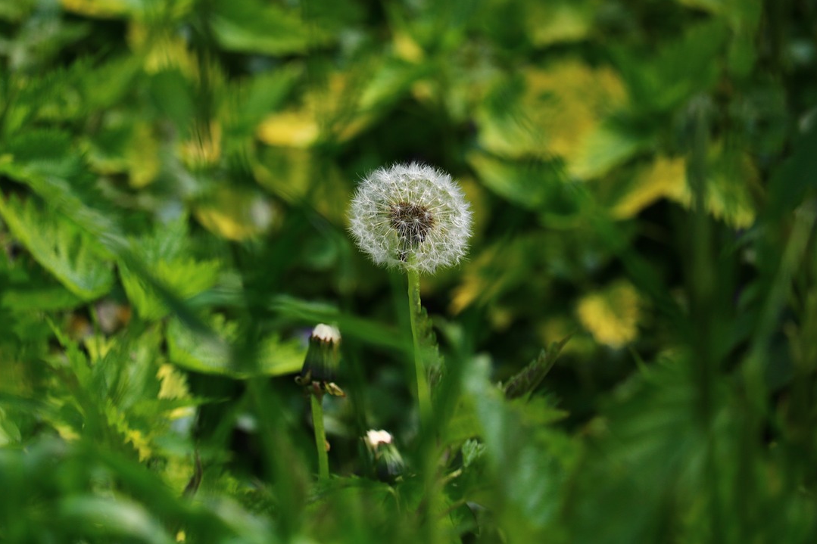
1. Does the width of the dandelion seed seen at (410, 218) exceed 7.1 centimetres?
No
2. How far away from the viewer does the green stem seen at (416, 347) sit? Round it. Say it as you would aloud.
Forty-seven centimetres
